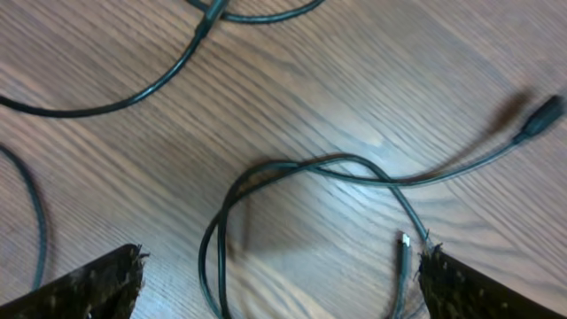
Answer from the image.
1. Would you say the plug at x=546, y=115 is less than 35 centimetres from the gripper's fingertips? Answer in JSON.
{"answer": true}
